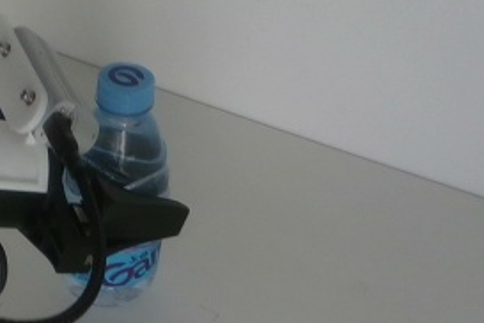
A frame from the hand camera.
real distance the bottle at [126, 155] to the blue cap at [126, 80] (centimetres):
4.2
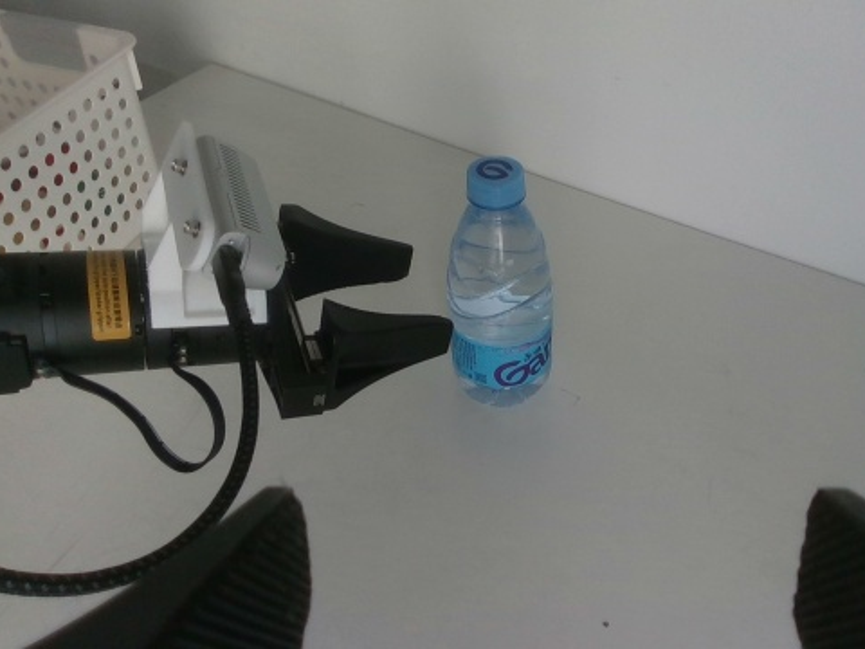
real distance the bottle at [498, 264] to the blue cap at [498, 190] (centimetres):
4.4
